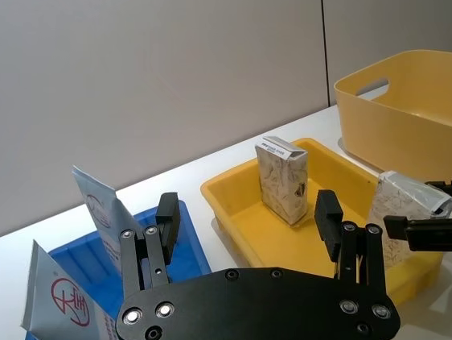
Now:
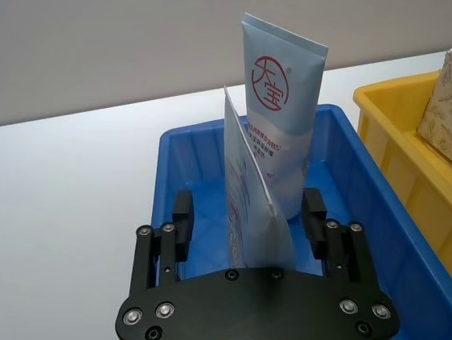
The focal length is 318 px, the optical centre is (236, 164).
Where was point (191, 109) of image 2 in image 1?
[82, 221]
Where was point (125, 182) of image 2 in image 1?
[17, 307]
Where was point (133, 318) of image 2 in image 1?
on the gripper
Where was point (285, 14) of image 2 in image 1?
[148, 127]
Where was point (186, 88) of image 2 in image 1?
[77, 202]
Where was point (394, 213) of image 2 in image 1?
hidden
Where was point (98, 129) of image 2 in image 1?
out of view
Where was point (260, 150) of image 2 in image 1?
[112, 258]
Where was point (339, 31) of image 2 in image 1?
[199, 129]
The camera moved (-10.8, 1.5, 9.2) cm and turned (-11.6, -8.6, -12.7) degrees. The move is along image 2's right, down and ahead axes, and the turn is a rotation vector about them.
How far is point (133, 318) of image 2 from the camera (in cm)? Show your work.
Same point in image 1: it moves with the camera, so can't triangulate
Estimated depth ≈ 10.8 cm
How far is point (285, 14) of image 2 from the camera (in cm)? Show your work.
Same point in image 1: (148, 127)
Lens distortion: small
Without the rotation = (148, 127) rotated by (11.6, 8.6, 12.7) degrees = (212, 48)
Shift in x = 212 - 285 = -73 px
Pixels from centre = 212 - 236 = -24 px
Depth = (focal length × move right - pixels from centre × move ahead) / shift = (318 × (-10.8) - (-24) × 9.2) / (-73) = (-3434.4 - (-220.8)) / (-73) = -3213.6 / (-73) = 44.0 cm
